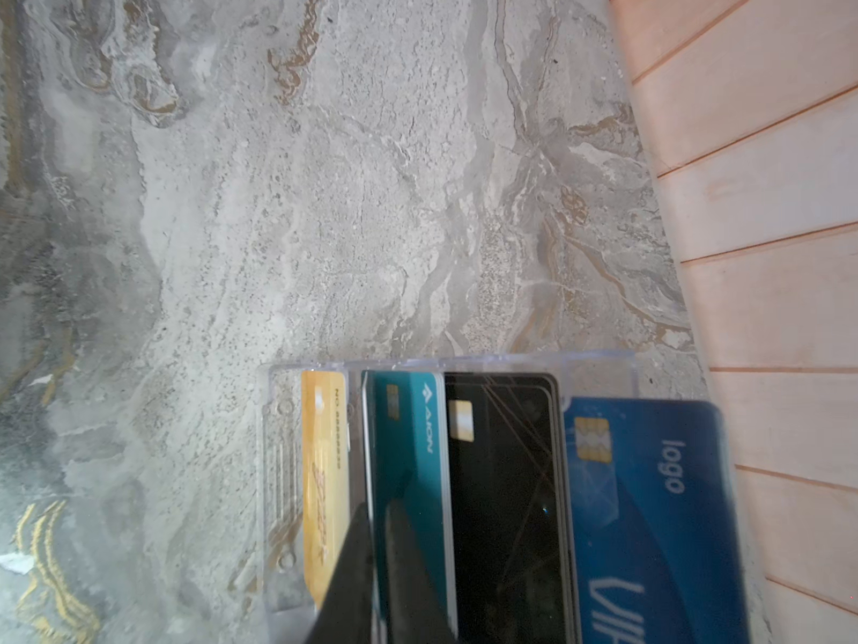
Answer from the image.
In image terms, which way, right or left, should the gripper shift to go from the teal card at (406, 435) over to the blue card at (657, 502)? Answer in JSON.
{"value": "right"}
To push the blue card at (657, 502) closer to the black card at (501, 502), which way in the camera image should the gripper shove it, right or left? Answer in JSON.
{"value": "left"}
